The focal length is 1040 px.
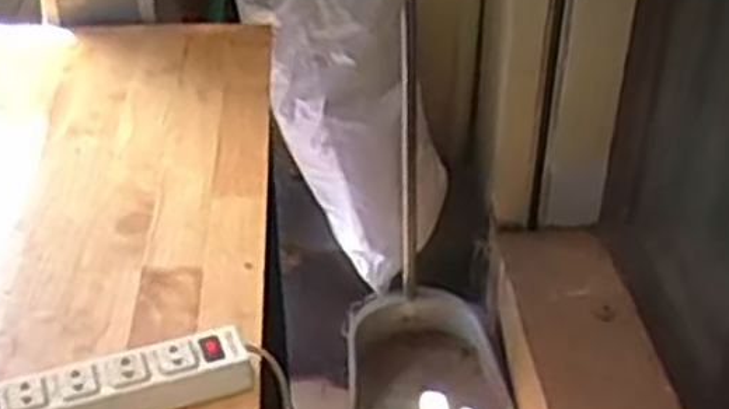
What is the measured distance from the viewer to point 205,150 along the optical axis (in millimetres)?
1178

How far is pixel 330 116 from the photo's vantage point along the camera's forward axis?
5.799 feet

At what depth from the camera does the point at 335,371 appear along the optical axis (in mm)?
1930

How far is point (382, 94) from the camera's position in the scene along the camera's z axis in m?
1.705

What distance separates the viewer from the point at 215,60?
1355mm

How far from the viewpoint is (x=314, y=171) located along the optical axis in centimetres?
182.9

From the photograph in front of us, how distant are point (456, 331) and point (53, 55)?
84.2 centimetres

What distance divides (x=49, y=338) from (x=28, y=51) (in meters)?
0.603

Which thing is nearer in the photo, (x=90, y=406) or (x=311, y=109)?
(x=90, y=406)

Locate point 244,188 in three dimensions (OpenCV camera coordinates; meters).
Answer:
(-0.126, -0.016, 1.112)

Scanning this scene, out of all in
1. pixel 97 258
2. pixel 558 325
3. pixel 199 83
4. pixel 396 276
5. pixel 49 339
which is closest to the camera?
pixel 49 339

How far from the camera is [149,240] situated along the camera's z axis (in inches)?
41.20

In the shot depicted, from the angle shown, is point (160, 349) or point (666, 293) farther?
point (666, 293)

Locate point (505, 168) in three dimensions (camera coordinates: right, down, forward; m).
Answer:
(0.248, -0.062, 1.824)

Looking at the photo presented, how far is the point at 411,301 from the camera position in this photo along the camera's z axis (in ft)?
6.134

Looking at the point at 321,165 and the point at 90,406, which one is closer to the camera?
the point at 90,406

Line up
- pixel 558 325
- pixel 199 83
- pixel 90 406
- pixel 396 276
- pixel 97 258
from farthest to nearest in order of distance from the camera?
pixel 396 276, pixel 558 325, pixel 199 83, pixel 97 258, pixel 90 406

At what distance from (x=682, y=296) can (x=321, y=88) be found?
733 mm

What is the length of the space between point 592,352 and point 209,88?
75.0cm

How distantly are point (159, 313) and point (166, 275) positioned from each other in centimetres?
5.5

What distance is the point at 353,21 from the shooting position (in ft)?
5.565

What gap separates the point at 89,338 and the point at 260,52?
54.6 centimetres

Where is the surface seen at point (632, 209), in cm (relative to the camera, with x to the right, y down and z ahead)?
(47.3, 0.9, 181.5)
